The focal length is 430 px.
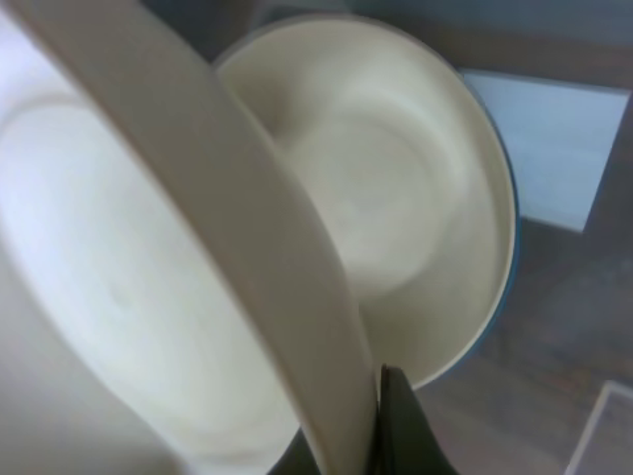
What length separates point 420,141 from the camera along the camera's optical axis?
224 mm

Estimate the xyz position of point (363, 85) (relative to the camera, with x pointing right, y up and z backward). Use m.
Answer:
(0.025, 0.080, -0.224)

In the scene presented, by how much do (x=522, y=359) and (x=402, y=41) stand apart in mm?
191

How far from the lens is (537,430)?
0.815 feet

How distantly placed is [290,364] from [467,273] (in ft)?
0.547

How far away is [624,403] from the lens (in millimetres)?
221

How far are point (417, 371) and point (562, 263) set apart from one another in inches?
3.99

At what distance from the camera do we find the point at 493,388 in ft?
0.848

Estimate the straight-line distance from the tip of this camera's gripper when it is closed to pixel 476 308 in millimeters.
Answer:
119

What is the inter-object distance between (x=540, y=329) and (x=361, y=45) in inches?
7.27

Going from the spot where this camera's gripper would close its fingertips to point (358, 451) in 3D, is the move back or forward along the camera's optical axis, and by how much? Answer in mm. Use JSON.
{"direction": "back", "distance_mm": 25}

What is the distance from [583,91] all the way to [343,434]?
22.1 centimetres

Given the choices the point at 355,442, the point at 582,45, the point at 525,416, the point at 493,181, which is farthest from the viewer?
the point at 525,416

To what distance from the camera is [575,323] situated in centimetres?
22.8

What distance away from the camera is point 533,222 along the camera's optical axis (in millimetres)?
231

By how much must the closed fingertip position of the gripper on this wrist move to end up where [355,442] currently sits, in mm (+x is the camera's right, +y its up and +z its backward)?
(-2, 1, 25)

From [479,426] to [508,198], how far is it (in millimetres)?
169

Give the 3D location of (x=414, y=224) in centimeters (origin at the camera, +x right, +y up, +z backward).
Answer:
(5.7, 0.7, -24.1)

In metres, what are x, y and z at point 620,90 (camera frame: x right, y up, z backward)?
(0.152, 0.074, -0.199)

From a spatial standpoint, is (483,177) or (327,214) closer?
(483,177)

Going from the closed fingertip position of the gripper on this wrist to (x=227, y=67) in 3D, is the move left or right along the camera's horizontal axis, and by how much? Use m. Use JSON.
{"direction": "left", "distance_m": 0.054}

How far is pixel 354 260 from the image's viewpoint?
0.266 meters

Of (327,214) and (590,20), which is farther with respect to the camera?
(327,214)

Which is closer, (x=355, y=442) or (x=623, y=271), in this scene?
(x=355, y=442)

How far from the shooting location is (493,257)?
0.186 meters

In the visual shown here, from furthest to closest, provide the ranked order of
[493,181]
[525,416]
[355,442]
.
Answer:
[525,416]
[493,181]
[355,442]

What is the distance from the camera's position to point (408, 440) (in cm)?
6.3
